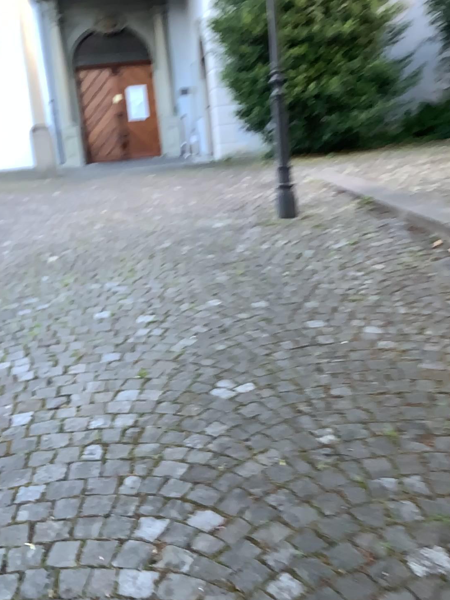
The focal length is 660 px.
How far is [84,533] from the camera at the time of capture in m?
1.95

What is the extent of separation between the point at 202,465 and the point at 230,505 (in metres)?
0.25

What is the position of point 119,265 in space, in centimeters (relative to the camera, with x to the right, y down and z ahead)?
(-77, -25, 474)

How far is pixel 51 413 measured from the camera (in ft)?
8.77

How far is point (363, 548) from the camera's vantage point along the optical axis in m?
1.82

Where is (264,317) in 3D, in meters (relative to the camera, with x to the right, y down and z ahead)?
(0.21, 0.09, 3.52)

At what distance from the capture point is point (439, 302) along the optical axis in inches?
140

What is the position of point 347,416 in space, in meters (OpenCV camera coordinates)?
(0.46, 0.44, 2.50)

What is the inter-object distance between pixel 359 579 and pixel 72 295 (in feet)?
9.34

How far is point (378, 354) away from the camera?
2.99 m

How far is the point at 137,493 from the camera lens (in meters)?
2.12

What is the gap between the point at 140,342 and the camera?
3305 millimetres

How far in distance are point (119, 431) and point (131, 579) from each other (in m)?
0.79

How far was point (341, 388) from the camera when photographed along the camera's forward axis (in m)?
2.71

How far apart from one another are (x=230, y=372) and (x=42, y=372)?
0.89 m

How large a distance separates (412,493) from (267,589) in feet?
1.92

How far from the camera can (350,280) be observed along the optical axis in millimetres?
4025
